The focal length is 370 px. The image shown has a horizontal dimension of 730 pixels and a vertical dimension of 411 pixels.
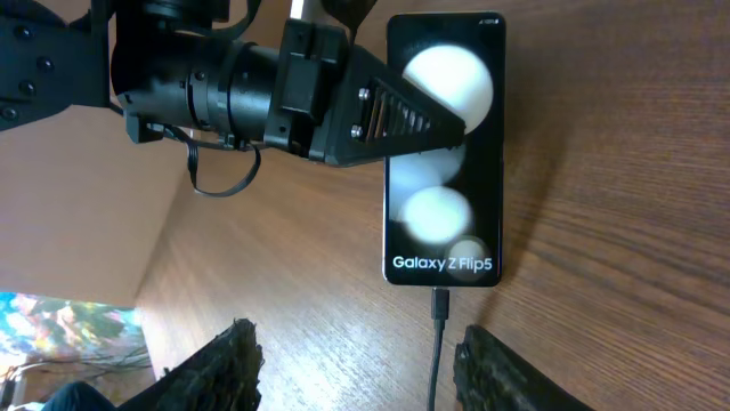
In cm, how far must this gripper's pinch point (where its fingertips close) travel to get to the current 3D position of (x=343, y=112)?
12.9

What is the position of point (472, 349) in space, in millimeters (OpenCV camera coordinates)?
(26, 34, 86)

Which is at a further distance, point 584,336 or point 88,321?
point 88,321

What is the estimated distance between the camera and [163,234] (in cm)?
78.5

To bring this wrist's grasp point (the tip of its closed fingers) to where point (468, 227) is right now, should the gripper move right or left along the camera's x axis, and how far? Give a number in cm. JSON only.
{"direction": "right", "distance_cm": 6.4}

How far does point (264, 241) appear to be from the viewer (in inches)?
17.96

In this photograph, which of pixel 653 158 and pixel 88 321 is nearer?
pixel 653 158

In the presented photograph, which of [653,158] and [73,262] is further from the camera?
[73,262]

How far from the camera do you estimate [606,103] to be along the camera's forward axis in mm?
213

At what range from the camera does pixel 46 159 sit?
65.9 cm

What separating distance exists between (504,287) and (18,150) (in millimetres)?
808

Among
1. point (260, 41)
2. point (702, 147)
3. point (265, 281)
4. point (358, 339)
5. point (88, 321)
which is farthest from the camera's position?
point (88, 321)

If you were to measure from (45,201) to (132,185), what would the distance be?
142mm

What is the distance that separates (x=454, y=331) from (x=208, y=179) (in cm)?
56.8

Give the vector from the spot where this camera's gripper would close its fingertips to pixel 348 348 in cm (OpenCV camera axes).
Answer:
(-1.1, 8.3, 20.7)

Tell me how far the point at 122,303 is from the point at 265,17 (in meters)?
0.67

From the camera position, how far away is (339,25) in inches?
9.15

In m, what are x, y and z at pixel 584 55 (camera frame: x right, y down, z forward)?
(0.140, -0.094, 0.231)

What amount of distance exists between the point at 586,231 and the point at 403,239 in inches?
3.98

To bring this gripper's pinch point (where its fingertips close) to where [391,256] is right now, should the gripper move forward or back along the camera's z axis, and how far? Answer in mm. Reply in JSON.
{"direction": "forward", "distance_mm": 134}

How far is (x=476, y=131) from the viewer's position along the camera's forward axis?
8.59 inches

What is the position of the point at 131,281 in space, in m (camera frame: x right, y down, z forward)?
(-0.496, 0.166, 0.792)

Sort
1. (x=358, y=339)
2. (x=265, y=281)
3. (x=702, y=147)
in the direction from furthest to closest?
(x=265, y=281) > (x=358, y=339) > (x=702, y=147)

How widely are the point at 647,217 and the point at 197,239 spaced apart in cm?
61.3

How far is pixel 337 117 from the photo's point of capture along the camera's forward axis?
19.3 centimetres

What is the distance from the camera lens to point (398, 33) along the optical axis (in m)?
0.22

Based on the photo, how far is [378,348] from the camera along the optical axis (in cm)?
27.9
